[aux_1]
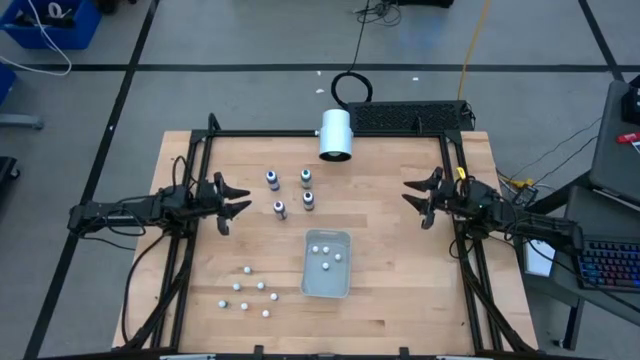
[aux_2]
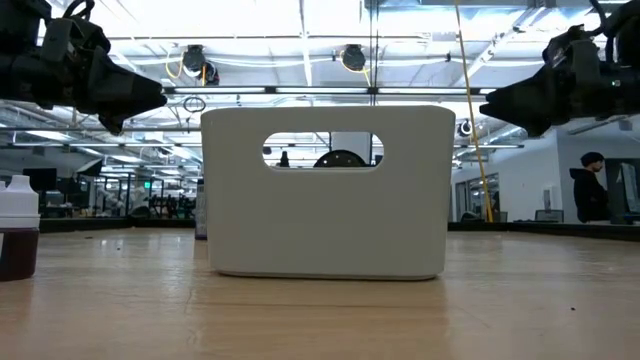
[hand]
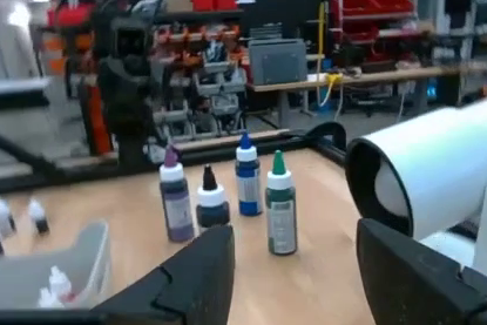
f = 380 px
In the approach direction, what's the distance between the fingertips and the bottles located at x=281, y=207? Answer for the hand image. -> 27.9 cm.
